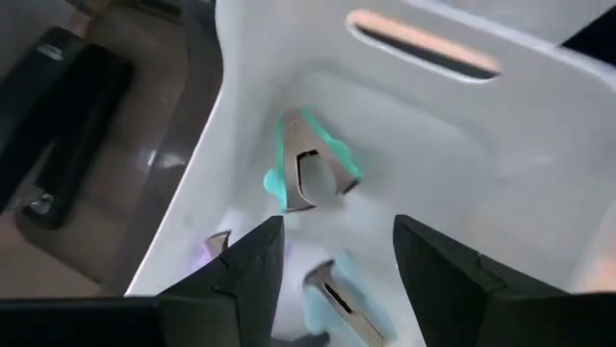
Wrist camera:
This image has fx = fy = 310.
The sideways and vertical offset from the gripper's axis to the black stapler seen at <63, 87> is 14.8 cm left and 4.1 cm up.
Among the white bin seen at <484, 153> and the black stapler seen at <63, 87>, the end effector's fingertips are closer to the white bin.
